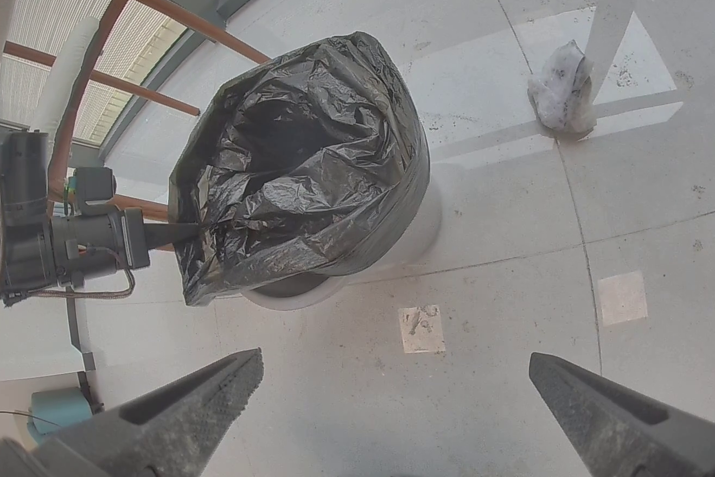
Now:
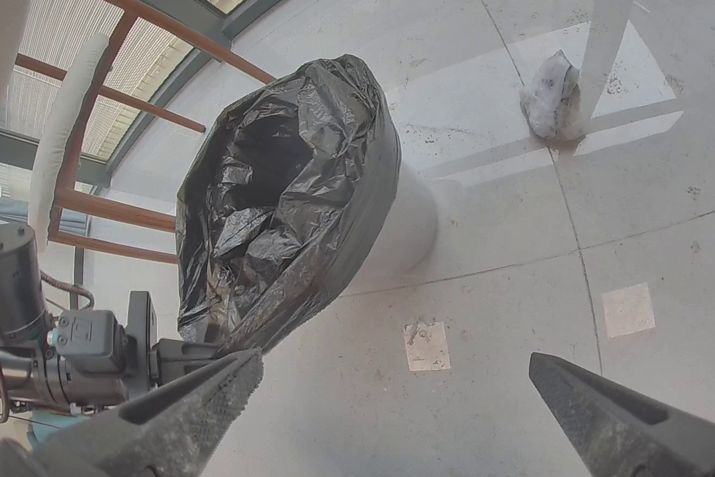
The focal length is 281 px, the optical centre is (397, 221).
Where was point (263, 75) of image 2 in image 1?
[259, 55]
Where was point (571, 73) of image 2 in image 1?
[584, 65]
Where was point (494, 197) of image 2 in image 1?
[499, 188]
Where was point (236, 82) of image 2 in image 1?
[230, 63]
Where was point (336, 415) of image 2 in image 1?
[337, 403]
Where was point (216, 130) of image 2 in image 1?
[212, 110]
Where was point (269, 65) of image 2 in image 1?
[266, 46]
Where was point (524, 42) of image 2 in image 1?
[533, 28]
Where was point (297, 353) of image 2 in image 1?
[297, 341]
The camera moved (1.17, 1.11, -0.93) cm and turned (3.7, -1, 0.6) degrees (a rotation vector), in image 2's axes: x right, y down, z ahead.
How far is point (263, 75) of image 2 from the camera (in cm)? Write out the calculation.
Same point in image 1: (259, 55)
Lens distortion: too large to triangulate
Estimated depth ≈ 61.1 cm
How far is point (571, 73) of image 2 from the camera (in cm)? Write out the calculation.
Same point in image 1: (584, 65)
Lens distortion: too large to triangulate
Estimated depth ≈ 28.7 cm
